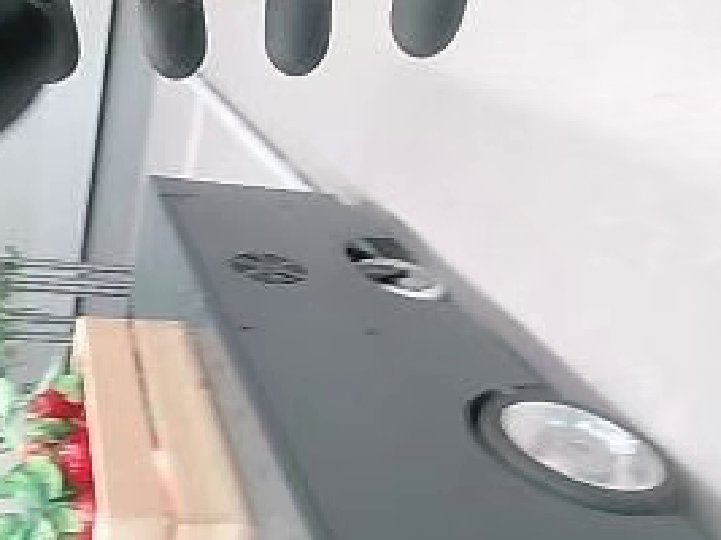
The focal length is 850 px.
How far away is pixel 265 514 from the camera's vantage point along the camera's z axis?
76.9 cm

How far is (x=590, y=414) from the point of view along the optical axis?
0.972 metres

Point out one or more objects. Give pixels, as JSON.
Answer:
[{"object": "round disc", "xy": [579, 446]}]

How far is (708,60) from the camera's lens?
912 mm

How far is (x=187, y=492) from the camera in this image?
850 millimetres

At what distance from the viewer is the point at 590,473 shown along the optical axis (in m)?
0.831

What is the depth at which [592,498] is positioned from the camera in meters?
0.787
